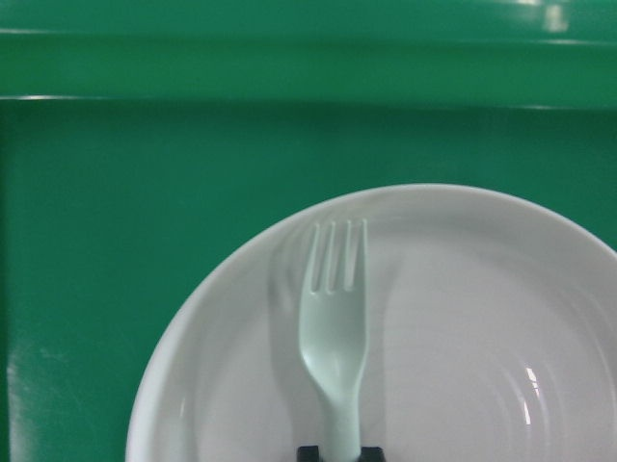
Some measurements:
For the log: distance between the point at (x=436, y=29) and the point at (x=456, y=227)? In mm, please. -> 62 mm
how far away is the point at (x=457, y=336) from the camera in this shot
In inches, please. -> 6.2 in
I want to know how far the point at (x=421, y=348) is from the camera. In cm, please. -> 15.7 cm
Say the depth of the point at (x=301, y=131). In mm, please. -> 154 mm
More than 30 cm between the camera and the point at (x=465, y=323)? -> no
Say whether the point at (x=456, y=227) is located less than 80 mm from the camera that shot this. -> no
